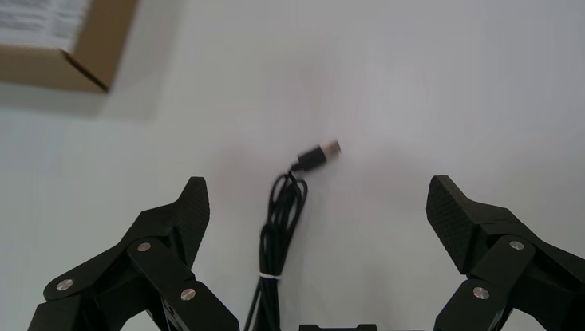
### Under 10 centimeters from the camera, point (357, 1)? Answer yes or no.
no

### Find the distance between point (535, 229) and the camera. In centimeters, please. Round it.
22 centimeters

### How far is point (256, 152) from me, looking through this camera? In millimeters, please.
260 millimeters

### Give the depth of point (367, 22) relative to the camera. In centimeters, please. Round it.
28 centimeters

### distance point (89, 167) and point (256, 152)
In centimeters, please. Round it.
13 centimeters

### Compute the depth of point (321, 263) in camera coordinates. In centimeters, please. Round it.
23 centimeters

